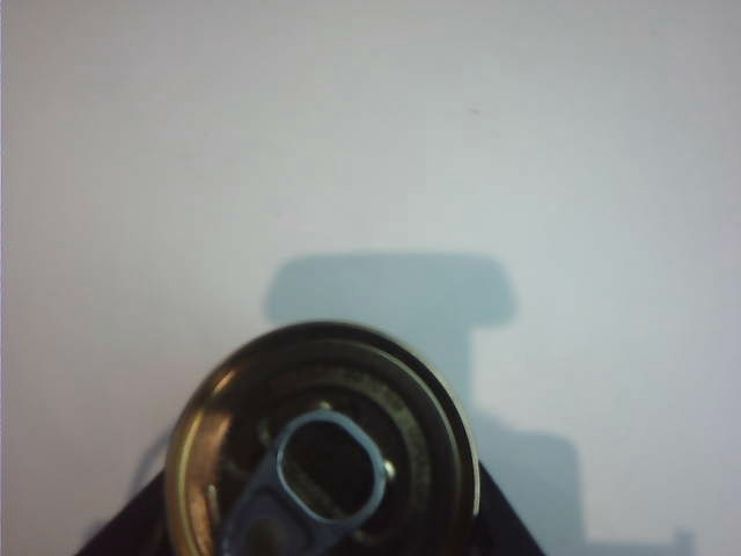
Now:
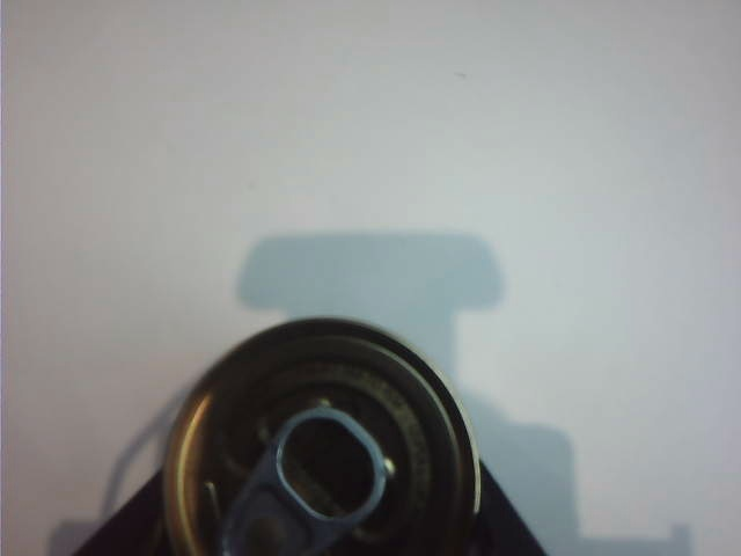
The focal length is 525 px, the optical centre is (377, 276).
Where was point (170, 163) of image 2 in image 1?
[223, 218]
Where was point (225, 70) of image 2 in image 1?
[274, 133]
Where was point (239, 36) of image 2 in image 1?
[287, 103]
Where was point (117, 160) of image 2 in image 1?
[175, 214]
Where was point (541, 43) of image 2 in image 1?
[563, 112]
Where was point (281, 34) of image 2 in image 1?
[325, 102]
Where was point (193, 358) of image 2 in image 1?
hidden
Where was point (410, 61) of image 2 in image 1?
[442, 128]
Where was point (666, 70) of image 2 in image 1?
[680, 138]
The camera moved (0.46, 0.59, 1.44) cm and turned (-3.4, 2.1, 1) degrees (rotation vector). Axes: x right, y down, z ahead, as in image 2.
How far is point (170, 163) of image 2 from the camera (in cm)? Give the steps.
Match in image 1: (223, 218)
Lens distortion: small
Corrected for the turn = (223, 218) rotated by (3.4, -2.1, -1) degrees = (199, 188)
Shift in x = 199 - 170 = 29 px
Pixels from centre = 199 - 377 = -178 px
Depth = (focal length * move right - pixels from centre * move ahead) / shift = (525 * 0.46 - (-178) * 1.44) / 29 = (241.5 - (-256.32)) / 29 = 497.82 / 29 = 17.2 cm
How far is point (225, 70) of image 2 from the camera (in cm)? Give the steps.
Match in image 1: (274, 133)
Lens distortion: small
Corrected for the turn = (274, 133) rotated by (3.4, -2.1, -1) degrees = (249, 100)
Shift in y = 100 - 70 = 30 px
Pixels from centre = 100 - 276 = -176 px
Depth = (focal length * move down - pixels from centre * move ahead) / shift = (525 * 0.59 - (-176) * 1.44) / 30 = (309.75 - (-253.44)) / 30 = 563.19 / 30 = 18.8 cm
